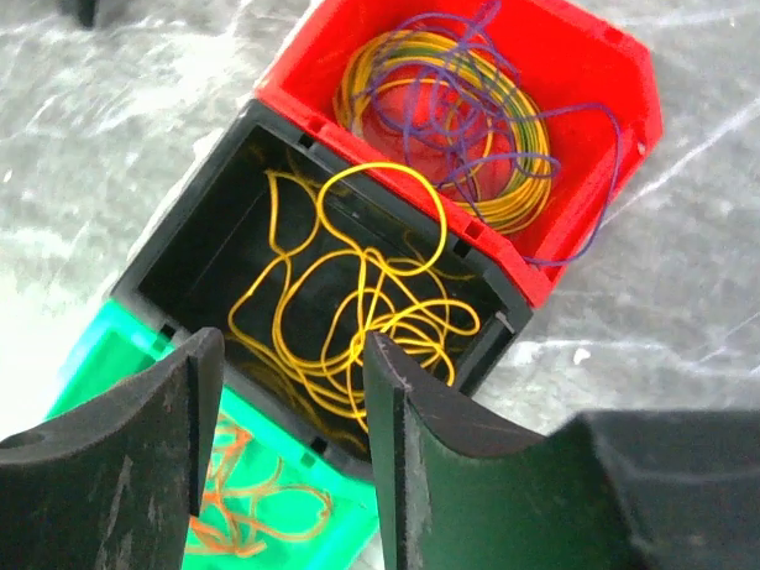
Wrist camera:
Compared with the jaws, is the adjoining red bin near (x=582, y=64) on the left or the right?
right

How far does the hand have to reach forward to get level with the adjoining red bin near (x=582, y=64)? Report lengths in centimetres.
roughly 17.5 cm

